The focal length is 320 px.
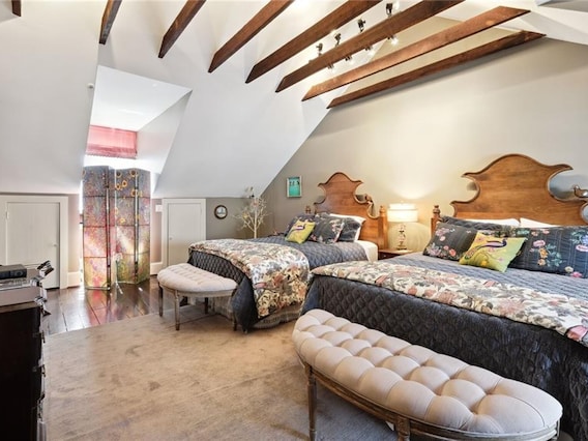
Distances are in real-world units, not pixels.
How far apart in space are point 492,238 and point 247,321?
2.27 m

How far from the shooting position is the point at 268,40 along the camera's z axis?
377 cm

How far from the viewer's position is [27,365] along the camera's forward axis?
1.23 metres

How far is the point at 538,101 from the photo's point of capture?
319 cm

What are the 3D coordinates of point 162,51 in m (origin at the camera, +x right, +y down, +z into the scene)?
(-1.35, -1.73, 3.31)

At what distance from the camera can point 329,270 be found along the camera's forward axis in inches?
98.8

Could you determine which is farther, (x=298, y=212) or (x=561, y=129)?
(x=298, y=212)

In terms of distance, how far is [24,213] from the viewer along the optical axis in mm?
4577

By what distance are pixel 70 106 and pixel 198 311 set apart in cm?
266

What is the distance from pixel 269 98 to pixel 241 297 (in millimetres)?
2913

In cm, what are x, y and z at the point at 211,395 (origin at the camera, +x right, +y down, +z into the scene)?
(-54, 114, 211)

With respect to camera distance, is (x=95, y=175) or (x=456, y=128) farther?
(x=95, y=175)

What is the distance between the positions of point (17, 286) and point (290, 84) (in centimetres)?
371

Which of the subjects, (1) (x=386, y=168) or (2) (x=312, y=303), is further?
(1) (x=386, y=168)

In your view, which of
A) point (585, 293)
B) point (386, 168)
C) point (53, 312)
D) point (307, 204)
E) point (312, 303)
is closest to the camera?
point (585, 293)

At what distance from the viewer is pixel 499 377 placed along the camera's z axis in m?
1.36

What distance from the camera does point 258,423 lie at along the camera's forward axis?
1.84 metres

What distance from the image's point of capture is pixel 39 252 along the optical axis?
185 inches

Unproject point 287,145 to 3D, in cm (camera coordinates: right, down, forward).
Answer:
(-12, -132, 569)

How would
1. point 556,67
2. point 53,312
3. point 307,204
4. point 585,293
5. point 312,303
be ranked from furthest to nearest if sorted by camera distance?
point 307,204 > point 53,312 > point 556,67 > point 312,303 > point 585,293

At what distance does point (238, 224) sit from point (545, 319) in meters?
5.70

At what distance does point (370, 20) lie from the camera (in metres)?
4.03

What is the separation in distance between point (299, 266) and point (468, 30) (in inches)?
111
